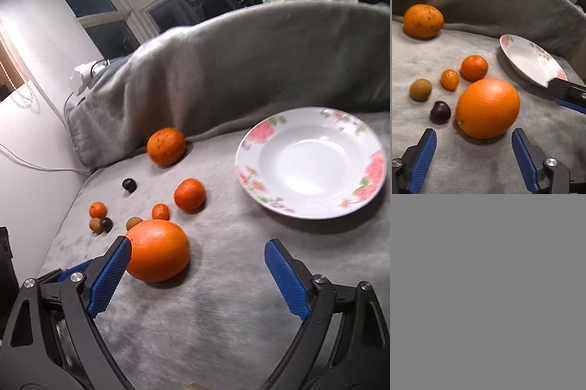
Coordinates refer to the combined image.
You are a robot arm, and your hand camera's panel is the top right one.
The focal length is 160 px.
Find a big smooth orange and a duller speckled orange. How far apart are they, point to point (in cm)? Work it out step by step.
Big smooth orange: at (488, 108), depth ≈ 15.1 cm
Duller speckled orange: at (423, 21), depth ≈ 23.8 cm
Gap across the image ≈ 16.5 cm
Depth gap = 23.8 − 15.1 = 8.7 cm
Total distance = √(gap across the image² + depth gap²) = √(16.5² + 8.7²) = 18.7 cm
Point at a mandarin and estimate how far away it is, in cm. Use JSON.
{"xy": [474, 67], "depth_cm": 22.6}
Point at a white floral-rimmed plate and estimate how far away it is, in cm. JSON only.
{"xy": [530, 63], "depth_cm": 35.5}
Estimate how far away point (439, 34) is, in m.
0.298
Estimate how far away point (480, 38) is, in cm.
34.9
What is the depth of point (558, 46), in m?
0.476
